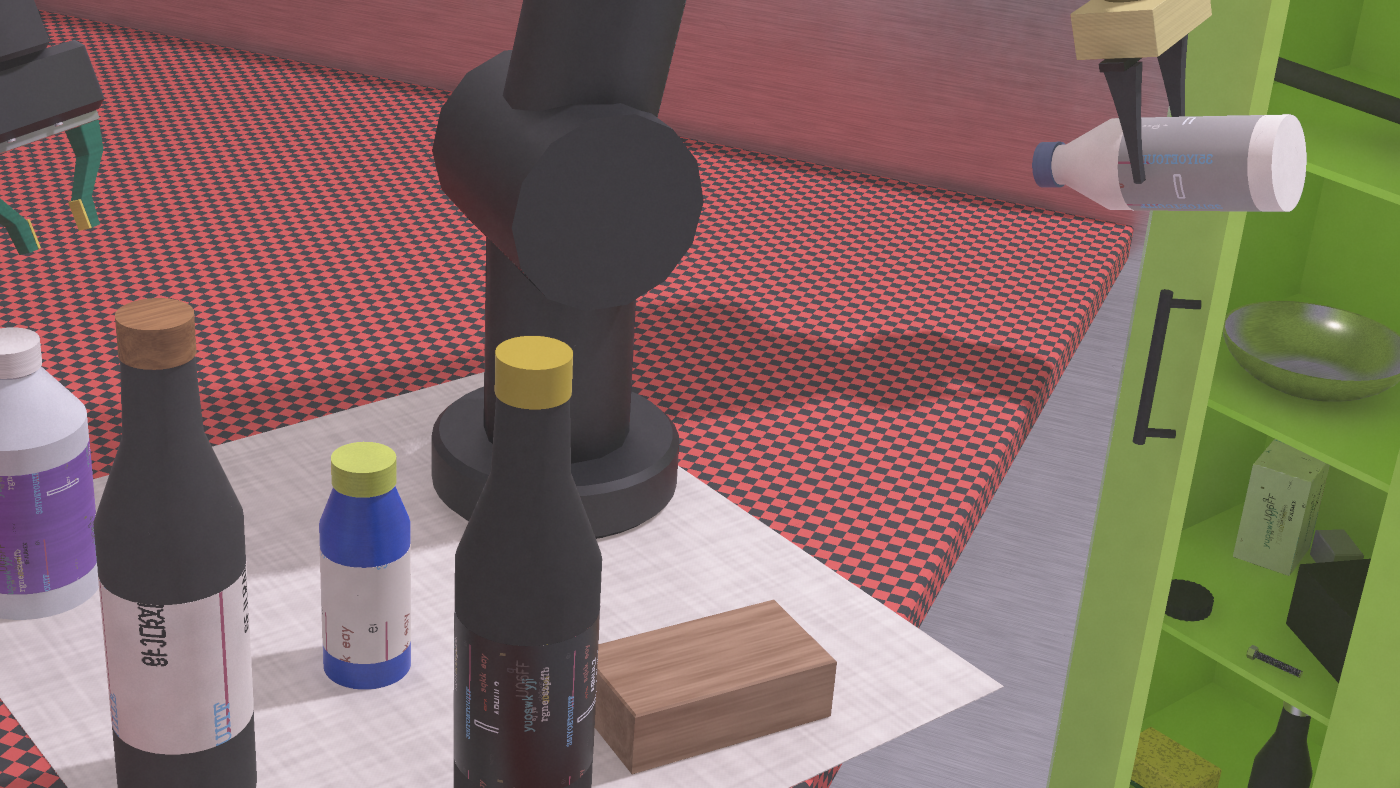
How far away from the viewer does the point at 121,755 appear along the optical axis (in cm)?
83.1

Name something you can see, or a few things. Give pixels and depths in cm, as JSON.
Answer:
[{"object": "bottle", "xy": [527, 592], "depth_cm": 76.4}]

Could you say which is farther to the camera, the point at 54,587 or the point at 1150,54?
the point at 1150,54

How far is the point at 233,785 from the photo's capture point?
84.2 centimetres

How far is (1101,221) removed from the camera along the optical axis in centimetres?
155.4

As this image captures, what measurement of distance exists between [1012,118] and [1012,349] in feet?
0.970

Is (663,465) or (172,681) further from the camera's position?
(663,465)

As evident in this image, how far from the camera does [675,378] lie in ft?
4.120

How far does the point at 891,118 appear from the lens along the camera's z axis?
1.591 meters

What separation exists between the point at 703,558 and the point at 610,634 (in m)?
0.091

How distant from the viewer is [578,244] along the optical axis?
993 mm

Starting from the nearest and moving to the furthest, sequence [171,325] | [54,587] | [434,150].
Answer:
1. [171,325]
2. [54,587]
3. [434,150]

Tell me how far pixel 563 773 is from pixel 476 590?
0.314 ft

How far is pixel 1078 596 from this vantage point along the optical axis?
1.704 m

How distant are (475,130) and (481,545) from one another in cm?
31.9

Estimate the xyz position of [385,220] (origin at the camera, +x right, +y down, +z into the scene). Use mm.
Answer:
(-237, -131, 1462)

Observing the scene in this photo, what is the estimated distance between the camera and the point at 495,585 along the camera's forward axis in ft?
2.513

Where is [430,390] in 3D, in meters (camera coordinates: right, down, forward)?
(-0.169, -0.002, 1.218)
